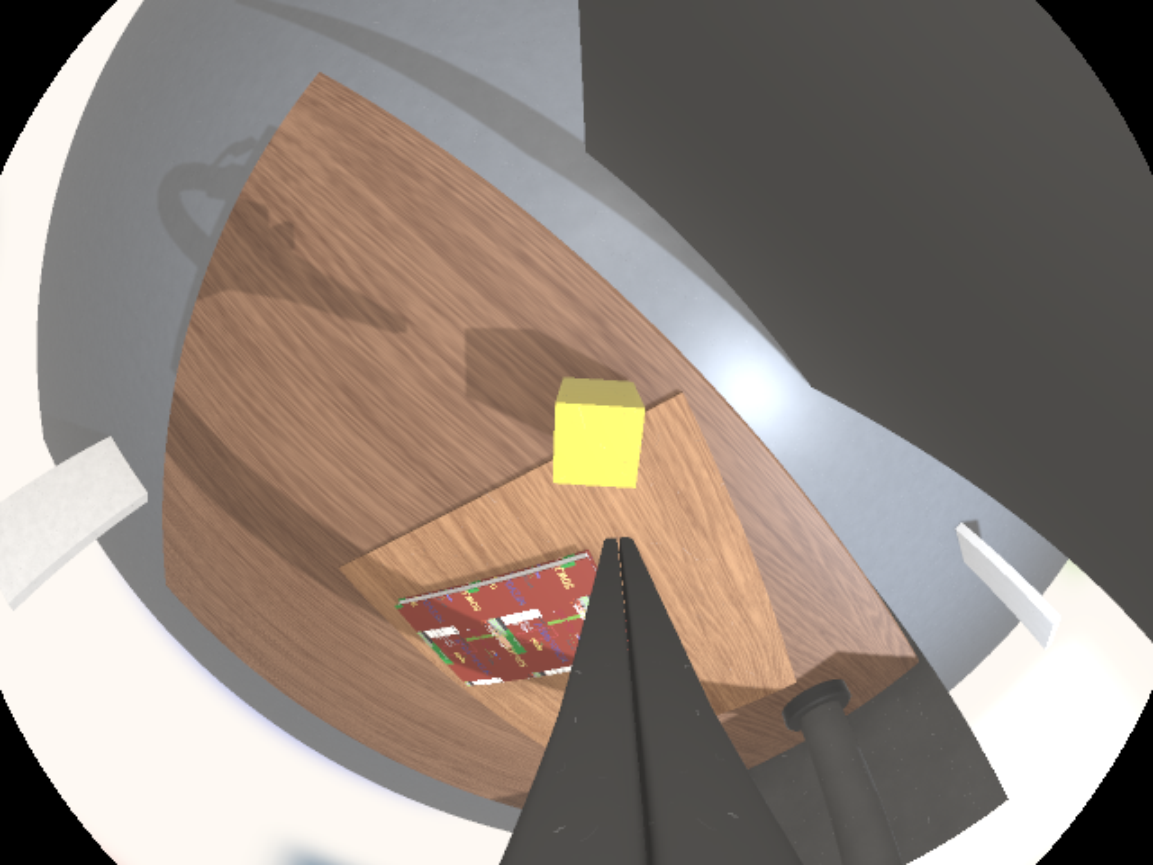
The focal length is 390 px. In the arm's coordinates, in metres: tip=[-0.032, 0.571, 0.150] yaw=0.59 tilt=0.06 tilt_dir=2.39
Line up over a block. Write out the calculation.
Block: at (597, 433)
Where the gripper would land: (610, 465)
Error right in the image: about -0.006 m
Error up in the image: about 0.016 m
Image right, in the arm's axes = (cos(yaw), sin(yaw)) = (cos(0.59), sin(0.59)) = (0.831, 0.556)
Image up, in the arm's axes = (-sin(yaw), cos(yaw)) = (-0.556, 0.831)
Move = error right * image right + error up * image up = -0.006 * (0.831, 0.556) + 0.016 * (-0.556, 0.831) = (-0.014, 0.010) m
Target = tip + move = (-0.032, 0.571) + (-0.014, 0.010) = (-0.046, 0.581) m
Length of the move = sqrt((-0.014)^2 + 0.010^2) = 0.017 m
Lined up already (within 0.02 m)? 0.017 < 0.02, so yes
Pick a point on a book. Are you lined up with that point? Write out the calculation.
Book: at (507, 620)
Where the gripper would land: (610, 465)
Error right in the image: about -0.074 m
Error up in the image: about -0.155 m
Image right, in the arm's axes = (cos(yaw), sin(yaw)) = (cos(0.59), sin(0.59)) = (0.831, 0.556)
Image up, in the arm's axes = (-sin(yaw), cos(yaw)) = (-0.556, 0.831)
Move = error right * image right + error up * image up = -0.074 * (0.831, 0.556) + (-0.155) * (-0.556, 0.831) = (0.025, -0.170) m
Target = tip + move = (-0.032, 0.571) + (0.025, -0.170) = (-0.007, 0.401) m
Length of the move = sqrt(0.025^2 + (-0.170)^2) = 0.172 m
Lined up (within 0.02 m)? 0.172 >= 0.02, so no
